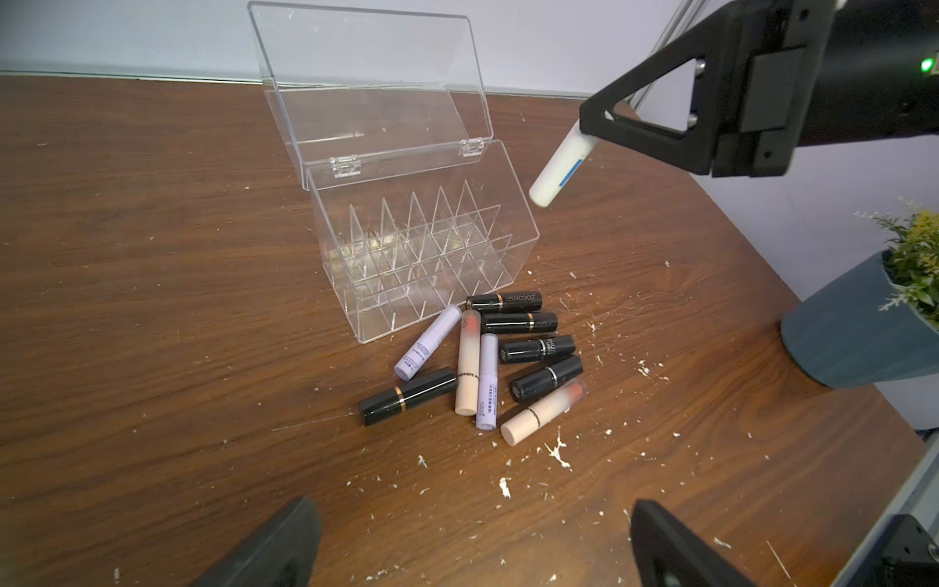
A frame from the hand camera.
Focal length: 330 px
Looking down the gripper's axis, the fingertips are behind the white lipstick at 561,165 by 18.3 centimetres.
To line the gripper up with the white lipstick at 561,165, it should move 6.3 centimetres to the right and 7.4 centimetres up.
